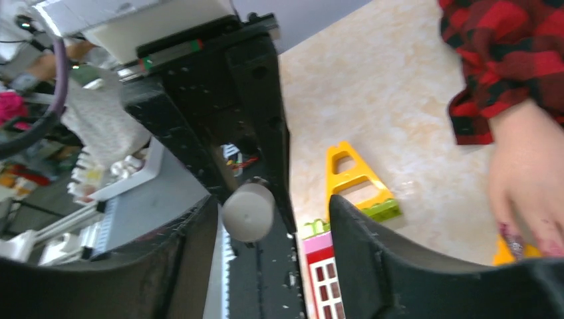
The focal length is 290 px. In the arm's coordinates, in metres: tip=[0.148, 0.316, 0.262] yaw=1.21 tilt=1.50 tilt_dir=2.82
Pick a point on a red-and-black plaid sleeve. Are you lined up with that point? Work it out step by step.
Red-and-black plaid sleeve: at (504, 33)
Spot straight below the gripper: (274, 201)
Gap right in the picture ≈ 0.206 m
Gap up in the picture ≈ 0.236 m
Picture right, in the arm's axes = (cos(yaw), sin(yaw)) = (cos(1.21), sin(1.21)) = (0.353, 0.936)
Picture up, in the arm's axes = (-sin(yaw), cos(yaw)) = (-0.936, 0.353)
Move = gap right × picture right + gap up × picture up = 0.206 × (0.353, 0.936) + 0.236 × (-0.936, 0.353) = (-0.148, 0.276) m
New position = tip + move = (0.148, 0.316) + (-0.148, 0.276) = (0.000, 0.592) m
Length of the move = √((-0.148)² + 0.276²) = 0.313 m
Lined up (within 0.02 m)? 0.313 ≥ 0.02, so no
